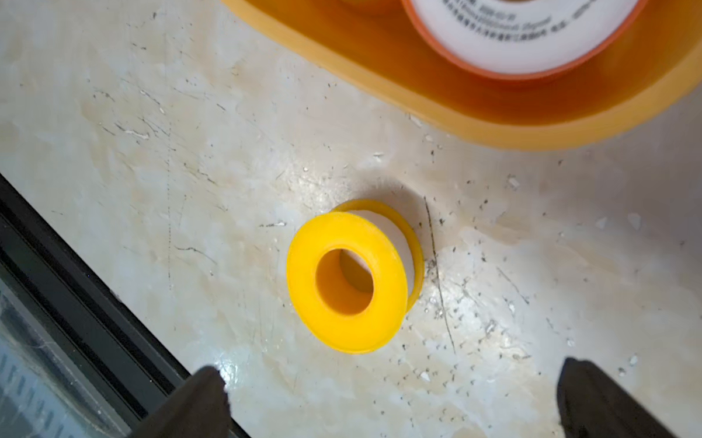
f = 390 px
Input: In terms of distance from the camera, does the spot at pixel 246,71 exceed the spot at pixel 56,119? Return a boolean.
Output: False
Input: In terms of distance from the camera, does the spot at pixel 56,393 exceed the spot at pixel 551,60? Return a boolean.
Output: True
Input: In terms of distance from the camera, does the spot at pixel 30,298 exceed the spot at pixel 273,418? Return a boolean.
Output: True
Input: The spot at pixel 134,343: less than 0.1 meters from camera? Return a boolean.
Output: False
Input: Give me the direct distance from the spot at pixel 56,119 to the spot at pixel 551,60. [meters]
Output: 0.298 meters.
